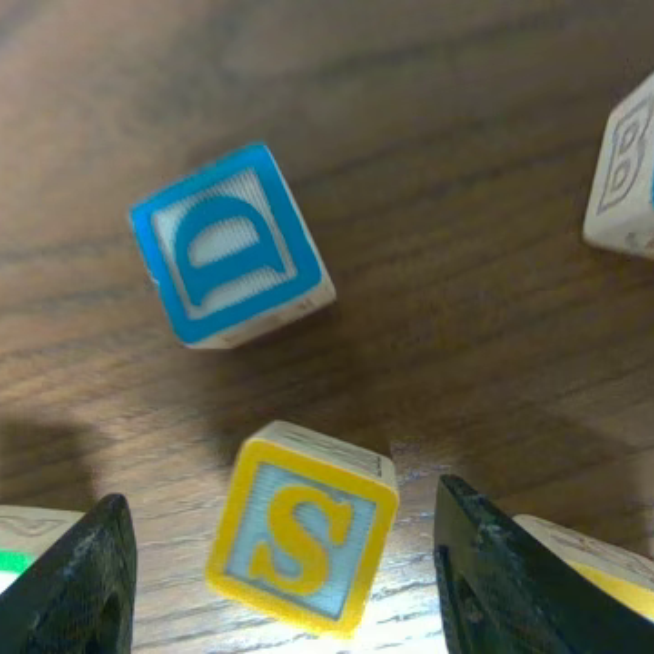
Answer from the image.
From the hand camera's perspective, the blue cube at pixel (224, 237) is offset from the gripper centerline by 4.0 cm up.
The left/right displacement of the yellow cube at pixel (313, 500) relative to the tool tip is 0.8 cm right.
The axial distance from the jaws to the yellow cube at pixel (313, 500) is 1.2 cm.
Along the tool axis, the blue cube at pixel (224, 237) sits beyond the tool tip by 3.7 cm.
